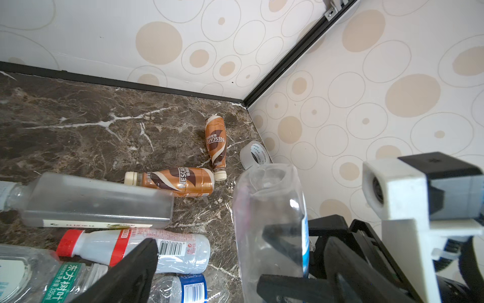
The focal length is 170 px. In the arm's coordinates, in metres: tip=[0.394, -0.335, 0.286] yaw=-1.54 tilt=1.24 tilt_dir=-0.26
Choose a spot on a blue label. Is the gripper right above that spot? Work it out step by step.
Blue label: at (194, 284)
Spot straight below the gripper: (123, 280)
Gap right in the picture ~ 0.092 m
Gap up in the picture ~ -0.005 m
Picture right, in the arm's axes = (cos(yaw), sin(yaw)) = (cos(-1.54), sin(-1.54)) = (0.031, -1.000)
Picture up, in the arm's axes = (-sin(yaw), cos(yaw)) = (1.000, 0.031)
Move = gap right * picture right + gap up * picture up = 0.092 * (0.031, -1.000) + (-0.005) * (1.000, 0.031) = (-0.002, -0.092) m
Goal = tip + move = (0.394, -0.335) + (-0.002, -0.092) = (0.392, -0.427) m
Distance to move = sqrt((-0.002)**2 + (-0.092)**2) = 0.092 m
Lined up (within 0.02 m)? 0.092 >= 0.02, so no
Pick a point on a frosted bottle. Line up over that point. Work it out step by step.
Frosted bottle: at (61, 200)
Spot straight below the gripper: (123, 280)
Gap right in the picture ~ -0.109 m
Gap up in the picture ~ 0.071 m
Picture right, in the arm's axes = (cos(yaw), sin(yaw)) = (cos(-1.54), sin(-1.54)) = (0.031, -1.000)
Picture up, in the arm's axes = (-sin(yaw), cos(yaw)) = (1.000, 0.031)
Move = gap right * picture right + gap up * picture up = -0.109 * (0.031, -1.000) + 0.071 * (1.000, 0.031) = (0.068, 0.111) m
Goal = tip + move = (0.394, -0.335) + (0.068, 0.111) = (0.462, -0.224) m
Distance to move = sqrt(0.068**2 + 0.111**2) = 0.130 m
Lined up already (within 0.02 m)? 0.130 >= 0.02, so no
